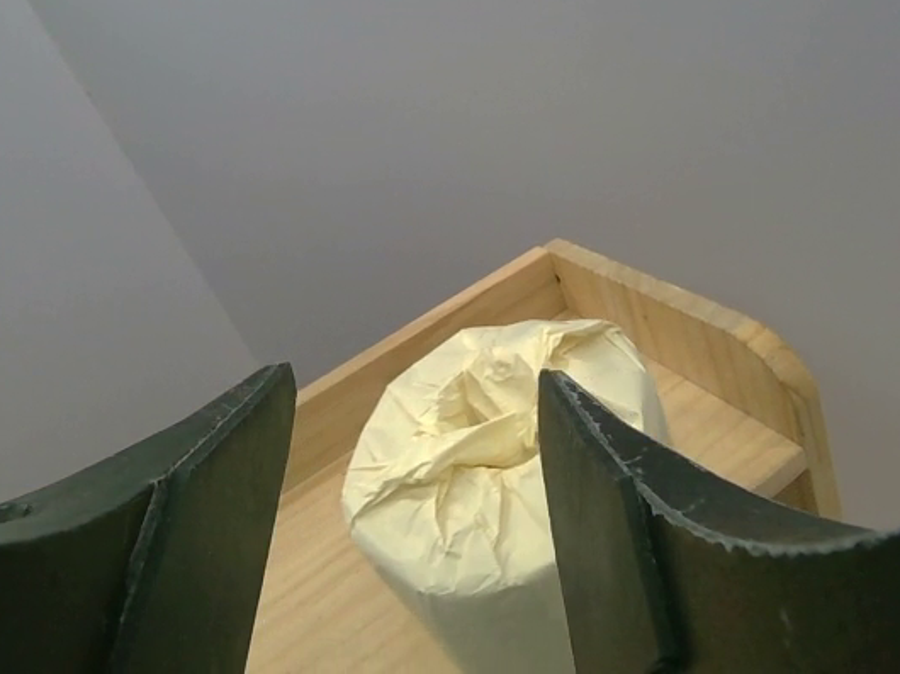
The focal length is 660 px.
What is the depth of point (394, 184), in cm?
52.5
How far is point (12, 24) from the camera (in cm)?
51.5
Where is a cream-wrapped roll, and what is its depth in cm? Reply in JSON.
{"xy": [445, 491], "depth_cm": 20.3}
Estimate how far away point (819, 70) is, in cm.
40.2
